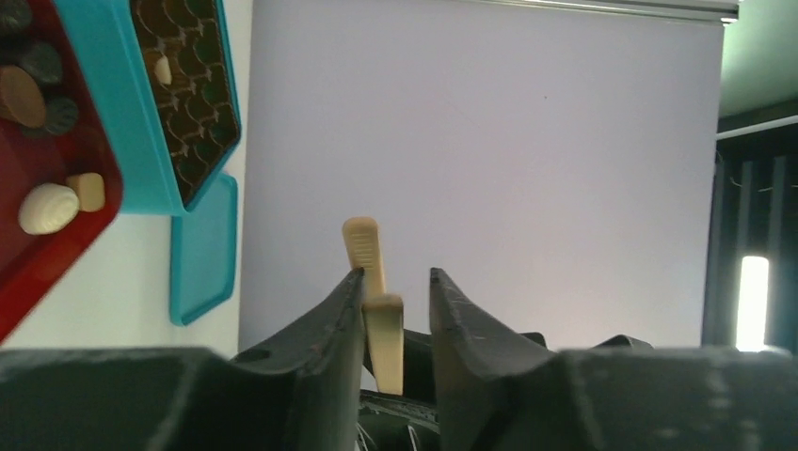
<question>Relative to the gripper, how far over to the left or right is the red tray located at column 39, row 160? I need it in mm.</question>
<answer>Left: 231 mm</answer>
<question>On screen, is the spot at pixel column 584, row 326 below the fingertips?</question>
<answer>Yes</answer>
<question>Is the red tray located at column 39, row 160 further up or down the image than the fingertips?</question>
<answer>Up</answer>
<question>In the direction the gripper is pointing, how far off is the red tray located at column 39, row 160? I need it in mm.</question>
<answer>117 mm</answer>
